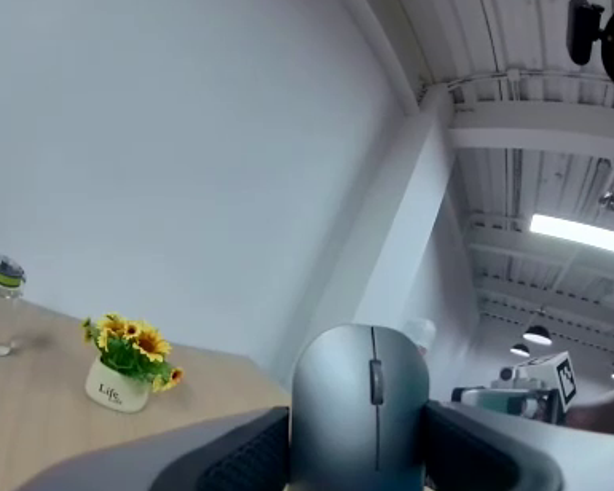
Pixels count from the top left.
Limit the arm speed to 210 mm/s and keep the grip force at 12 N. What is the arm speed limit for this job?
210 mm/s
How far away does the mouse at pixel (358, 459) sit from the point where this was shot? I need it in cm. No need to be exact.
6
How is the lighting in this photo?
Bright indoor light, slightly cool in tone
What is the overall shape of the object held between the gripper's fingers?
A rounded, elongated oval
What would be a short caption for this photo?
Gripper holding a computer mouse near a potted plant
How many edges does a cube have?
A cube has twelve edges.
